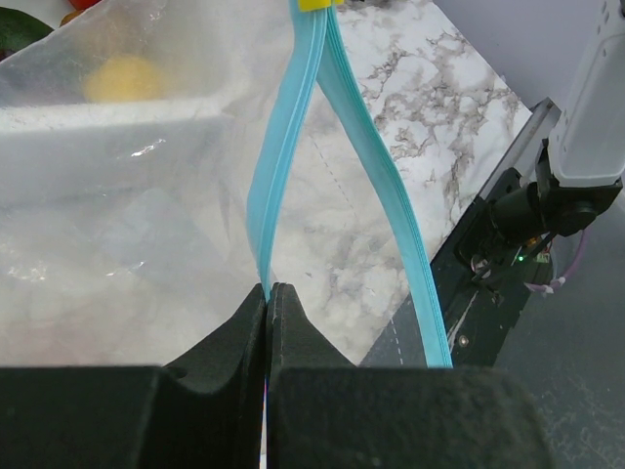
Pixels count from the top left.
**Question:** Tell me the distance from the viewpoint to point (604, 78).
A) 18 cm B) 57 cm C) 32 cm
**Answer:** C) 32 cm

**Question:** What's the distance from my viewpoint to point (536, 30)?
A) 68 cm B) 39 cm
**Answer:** A) 68 cm

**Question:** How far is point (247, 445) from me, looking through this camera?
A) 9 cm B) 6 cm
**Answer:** B) 6 cm

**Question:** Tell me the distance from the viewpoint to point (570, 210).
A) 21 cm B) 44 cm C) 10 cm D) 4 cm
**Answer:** B) 44 cm

